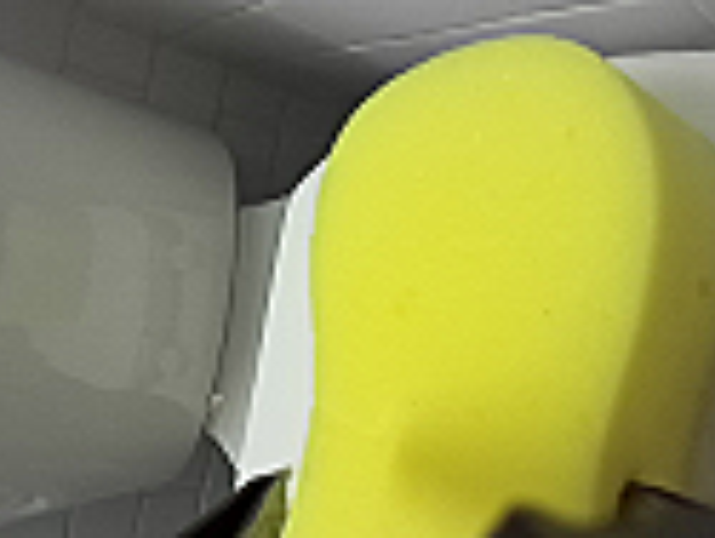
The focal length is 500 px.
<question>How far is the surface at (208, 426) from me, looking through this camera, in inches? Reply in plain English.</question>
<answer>The range from the camera to the surface at (208, 426) is 18.1 inches.</answer>
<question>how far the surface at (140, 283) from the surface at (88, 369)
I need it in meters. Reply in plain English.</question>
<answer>The direct distance between the surface at (140, 283) and the surface at (88, 369) works out to 0.073 meters.</answer>
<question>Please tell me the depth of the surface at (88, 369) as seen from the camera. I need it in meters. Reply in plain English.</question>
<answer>The distance from the camera to the surface at (88, 369) is 0.375 meters.</answer>
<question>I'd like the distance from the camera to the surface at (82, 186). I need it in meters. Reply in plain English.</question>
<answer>Relative to the camera, the surface at (82, 186) sits at a depth of 0.360 meters.</answer>
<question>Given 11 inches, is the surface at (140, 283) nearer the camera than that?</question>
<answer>Nope.</answer>
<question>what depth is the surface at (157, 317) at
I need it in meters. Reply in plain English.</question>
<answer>From where the picture was taken, the surface at (157, 317) is about 0.398 meters away.</answer>
